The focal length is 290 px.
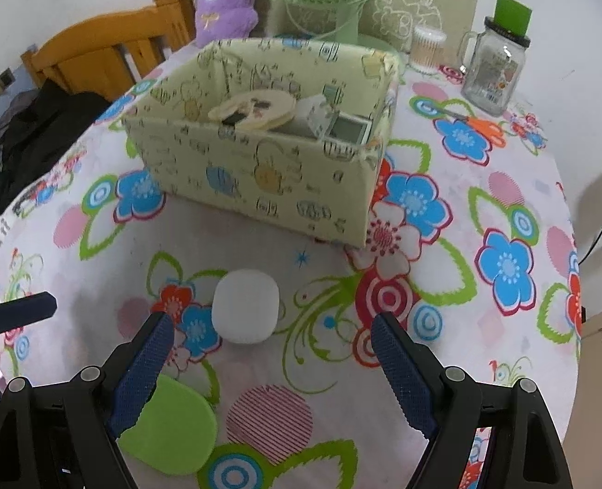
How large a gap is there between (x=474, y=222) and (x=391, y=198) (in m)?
0.087

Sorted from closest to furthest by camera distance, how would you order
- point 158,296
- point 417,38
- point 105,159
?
point 158,296, point 105,159, point 417,38

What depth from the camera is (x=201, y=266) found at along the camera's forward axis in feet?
0.728

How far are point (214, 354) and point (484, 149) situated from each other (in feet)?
1.201

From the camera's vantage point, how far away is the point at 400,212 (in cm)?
24.4

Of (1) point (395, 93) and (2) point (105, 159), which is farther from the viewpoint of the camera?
(2) point (105, 159)

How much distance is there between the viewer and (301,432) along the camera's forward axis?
162 millimetres

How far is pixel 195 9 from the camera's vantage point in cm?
43.8

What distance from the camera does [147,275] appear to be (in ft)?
0.714

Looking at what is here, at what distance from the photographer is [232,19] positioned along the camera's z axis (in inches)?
14.60

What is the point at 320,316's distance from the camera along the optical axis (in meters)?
0.202

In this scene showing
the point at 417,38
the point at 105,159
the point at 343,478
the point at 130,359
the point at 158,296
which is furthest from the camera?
the point at 417,38

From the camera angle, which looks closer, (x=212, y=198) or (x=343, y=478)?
(x=343, y=478)

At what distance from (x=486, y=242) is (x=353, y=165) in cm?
17.3

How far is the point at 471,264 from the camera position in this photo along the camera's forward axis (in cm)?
21.7

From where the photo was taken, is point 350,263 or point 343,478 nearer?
point 343,478

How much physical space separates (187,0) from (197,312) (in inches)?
24.73

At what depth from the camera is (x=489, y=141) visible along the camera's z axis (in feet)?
0.971

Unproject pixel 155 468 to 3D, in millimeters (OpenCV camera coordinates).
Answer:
(-102, 169, 141)

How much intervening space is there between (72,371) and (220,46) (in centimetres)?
35.6

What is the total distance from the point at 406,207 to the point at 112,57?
88.1 cm

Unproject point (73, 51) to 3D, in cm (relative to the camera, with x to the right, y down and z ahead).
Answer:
(-72.1, -63.7, 53.9)

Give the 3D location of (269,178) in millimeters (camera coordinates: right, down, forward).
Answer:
(-20, -42, 176)
